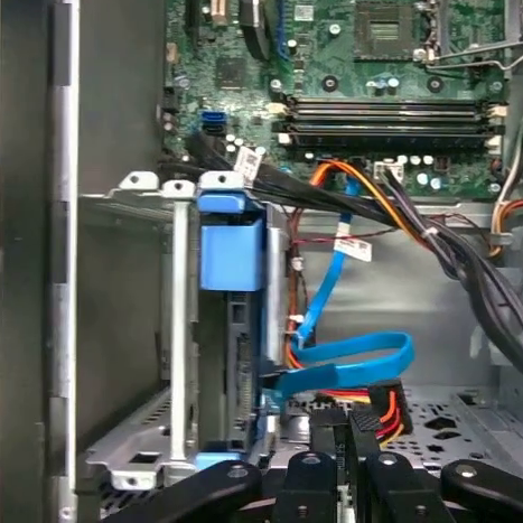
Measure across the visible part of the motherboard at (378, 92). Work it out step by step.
Actual size ~ 24.2 cm
Edge pixels: (165, 92), (506, 92)
Size in the image = 506 - 165 = 341 px
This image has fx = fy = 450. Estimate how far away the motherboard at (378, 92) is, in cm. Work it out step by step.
Depth = focal length * actual size / size in the image = 450 * 24.2 / 341 = 31.9 cm
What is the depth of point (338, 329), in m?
0.336
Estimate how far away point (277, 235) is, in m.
0.189
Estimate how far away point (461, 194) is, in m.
0.318
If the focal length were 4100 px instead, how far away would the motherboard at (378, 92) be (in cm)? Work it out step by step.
Depth = focal length * actual size / size in the image = 4100 * 24.2 / 341 = 291.0 cm
